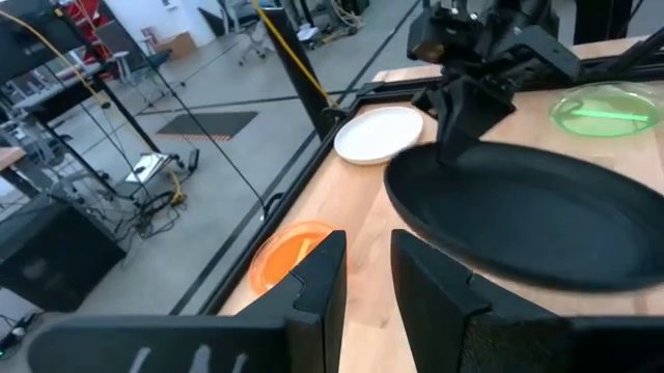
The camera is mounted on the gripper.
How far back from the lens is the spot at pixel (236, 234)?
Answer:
210.7cm.
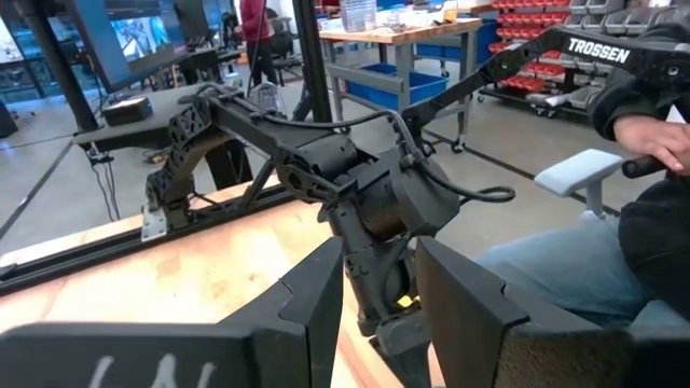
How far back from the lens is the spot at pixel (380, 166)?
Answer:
29.6cm.
